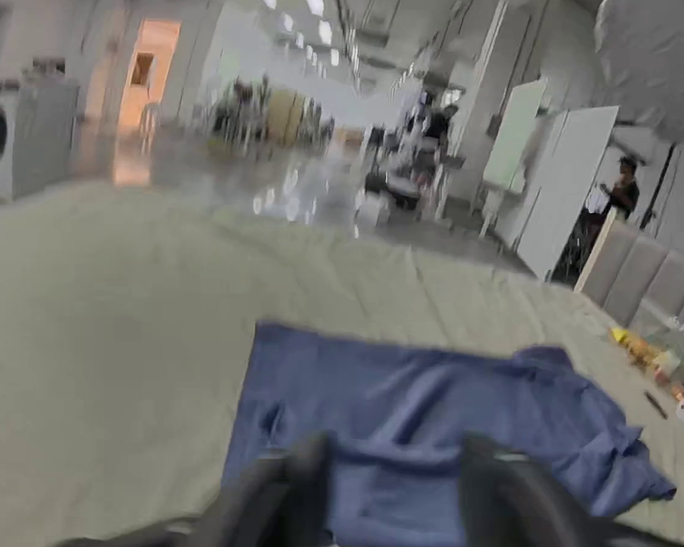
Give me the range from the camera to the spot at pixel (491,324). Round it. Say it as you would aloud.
Twenty-eight inches

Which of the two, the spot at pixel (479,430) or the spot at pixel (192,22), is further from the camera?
The spot at pixel (192,22)

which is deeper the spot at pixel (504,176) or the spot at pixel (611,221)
The spot at pixel (504,176)

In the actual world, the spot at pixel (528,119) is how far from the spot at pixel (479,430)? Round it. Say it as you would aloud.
One hundred seventy-three inches

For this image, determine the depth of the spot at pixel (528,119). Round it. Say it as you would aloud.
One hundred forty-three inches

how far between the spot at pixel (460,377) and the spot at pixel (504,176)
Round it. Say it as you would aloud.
One hundred sixty-one inches

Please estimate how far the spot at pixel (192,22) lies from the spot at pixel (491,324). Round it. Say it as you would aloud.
Three hundred four inches

